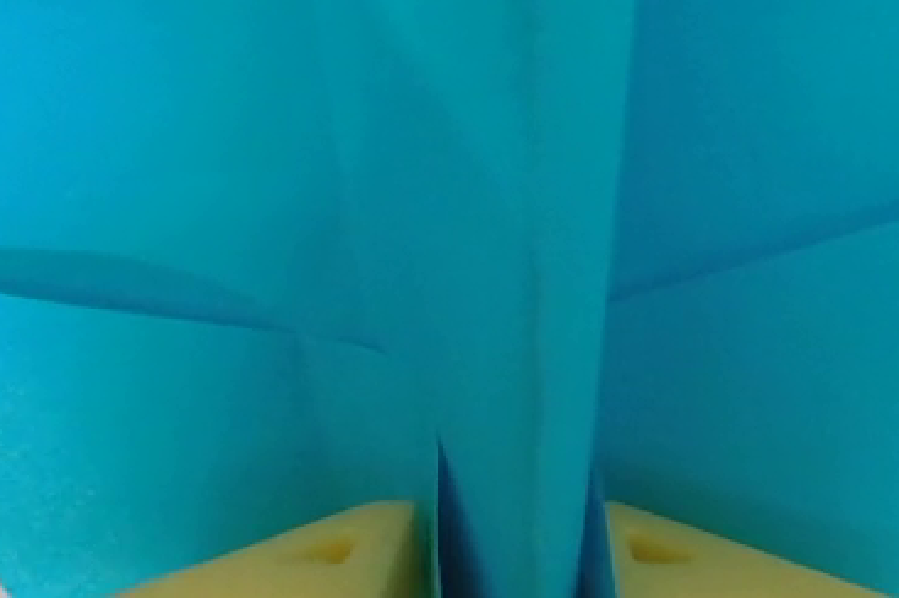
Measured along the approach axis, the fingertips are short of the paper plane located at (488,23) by 0.02 m.
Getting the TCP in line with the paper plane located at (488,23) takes 0.00 m left and 0.05 m up.
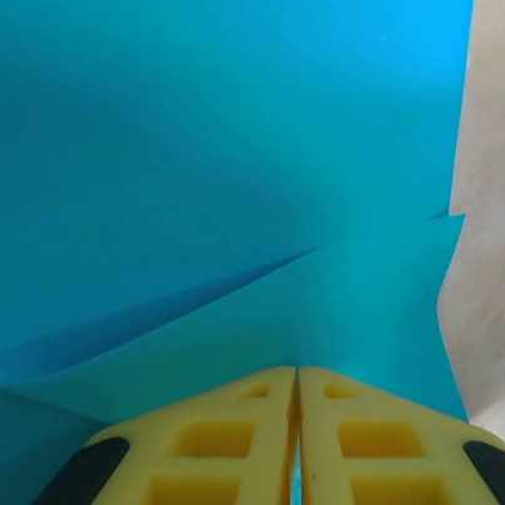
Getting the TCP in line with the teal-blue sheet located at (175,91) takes 0.02 m left and 0.06 m up.
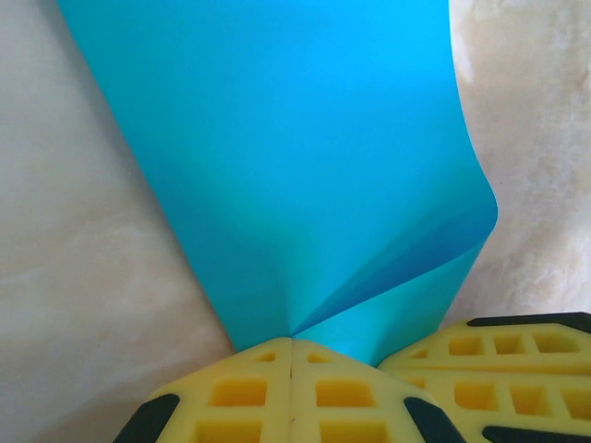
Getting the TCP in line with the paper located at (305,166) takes 0.00 m right and 0.05 m up.
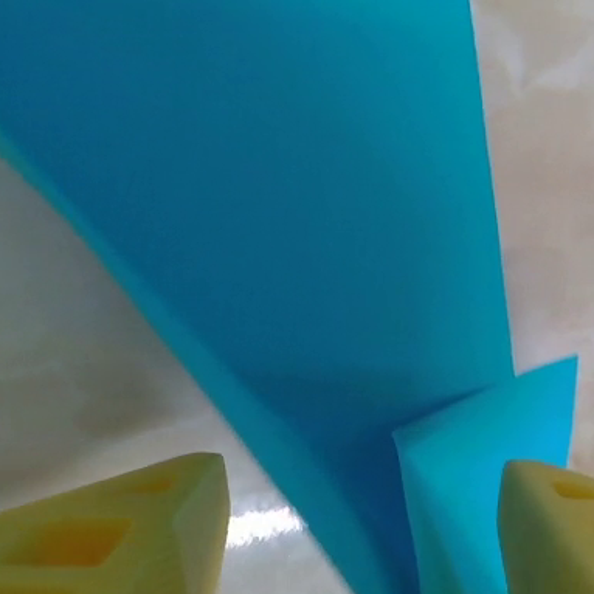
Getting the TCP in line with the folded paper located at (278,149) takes 0.02 m left and 0.04 m up.
